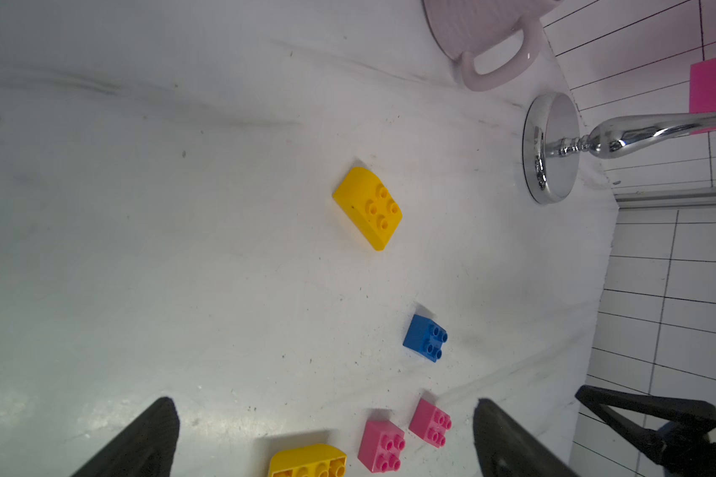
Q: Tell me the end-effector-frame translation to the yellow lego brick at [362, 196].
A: right by 1.2 in, then up by 0.9 in, then forward by 6.1 in
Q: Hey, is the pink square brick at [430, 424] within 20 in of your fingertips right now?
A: yep
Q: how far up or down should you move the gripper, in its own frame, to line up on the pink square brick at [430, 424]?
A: down by 7.4 in
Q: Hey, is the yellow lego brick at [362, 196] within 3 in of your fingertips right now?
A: nope
